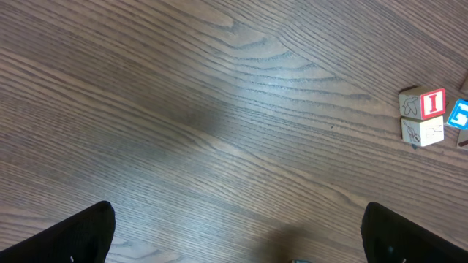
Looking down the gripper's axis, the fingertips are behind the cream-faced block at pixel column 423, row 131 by 18 cm.
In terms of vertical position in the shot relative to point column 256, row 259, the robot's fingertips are further up.
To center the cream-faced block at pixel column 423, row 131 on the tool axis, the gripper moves 22 cm to the right and 5 cm down.
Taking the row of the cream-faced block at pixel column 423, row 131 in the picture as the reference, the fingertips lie below it.
